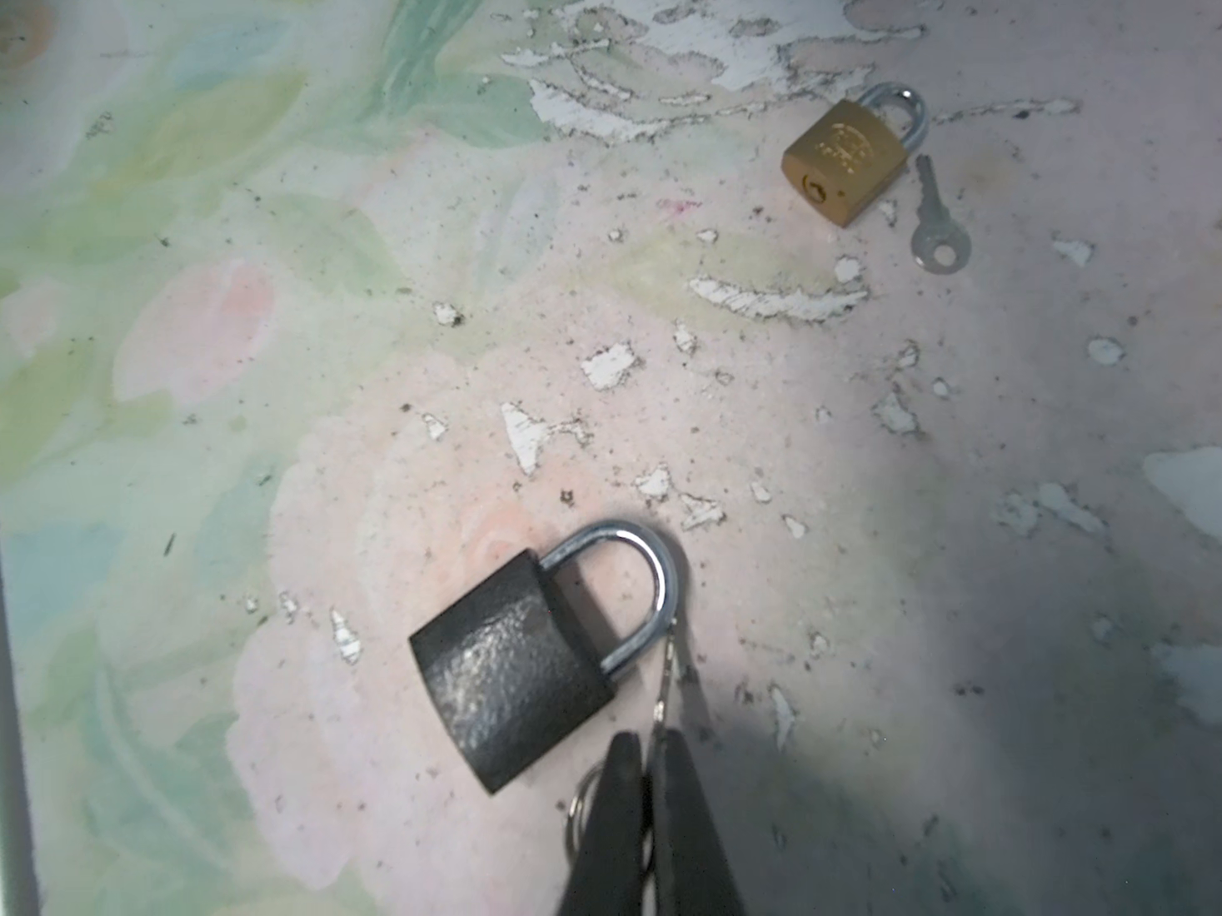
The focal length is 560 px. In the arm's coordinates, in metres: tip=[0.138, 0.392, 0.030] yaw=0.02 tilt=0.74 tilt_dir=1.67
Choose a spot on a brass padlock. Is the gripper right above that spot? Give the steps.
Brass padlock: at (845, 157)
Where the gripper would land: (641, 738)
Gap right in the image: about 0.047 m
Gap up in the image: about 0.115 m
Image right, in the arm's axes = (cos(yaw), sin(yaw)) = (cos(0.02), sin(0.02)) = (1.000, 0.020)
Image up, in the arm's axes = (-sin(yaw), cos(yaw)) = (-0.020, 1.000)
Move = gap right * image right + gap up * image up = 0.047 * (1.000, 0.020) + 0.115 * (-0.020, 1.000) = (0.045, 0.116) m
New position = tip + move = (0.138, 0.392) + (0.045, 0.116) = (0.183, 0.508) m
Distance to move = sqrt(0.045^2 + 0.116^2) = 0.124 m
Lined up (within 0.02 m)? 0.124 >= 0.02, so no
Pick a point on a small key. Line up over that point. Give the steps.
Small key: at (940, 234)
Where the gripper would land: (641, 738)
Gap right in the image: about 0.070 m
Gap up in the image: about 0.102 m
Image right, in the arm's axes = (cos(yaw), sin(yaw)) = (cos(0.02), sin(0.02)) = (1.000, 0.020)
Image up, in the arm's axes = (-sin(yaw), cos(yaw)) = (-0.020, 1.000)
Move = gap right * image right + gap up * image up = 0.070 * (1.000, 0.020) + 0.102 * (-0.020, 1.000) = (0.068, 0.103) m
New position = tip + move = (0.138, 0.392) + (0.068, 0.103) = (0.206, 0.495) m
Distance to move = sqrt(0.068^2 + 0.103^2) = 0.123 m
Lined up before moving (within 0.02 m)? 0.123 >= 0.02, so no
